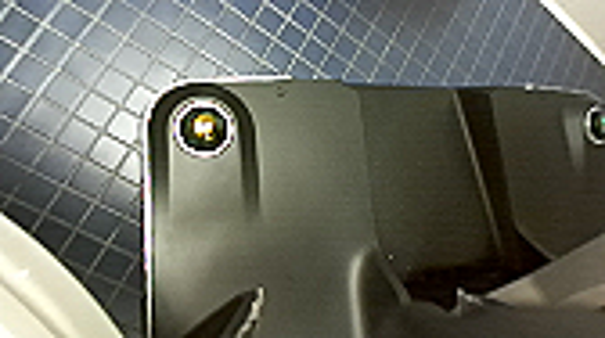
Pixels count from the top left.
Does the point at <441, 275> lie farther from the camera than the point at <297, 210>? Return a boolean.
true
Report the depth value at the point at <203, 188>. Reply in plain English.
I'd say 30.0 cm.
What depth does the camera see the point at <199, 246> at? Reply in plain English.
The point at <199, 246> sits about 29.5 cm away.
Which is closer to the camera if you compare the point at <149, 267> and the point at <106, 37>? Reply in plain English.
It's the point at <149, 267>.
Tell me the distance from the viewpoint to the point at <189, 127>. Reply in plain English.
Estimated at 29.6 cm.
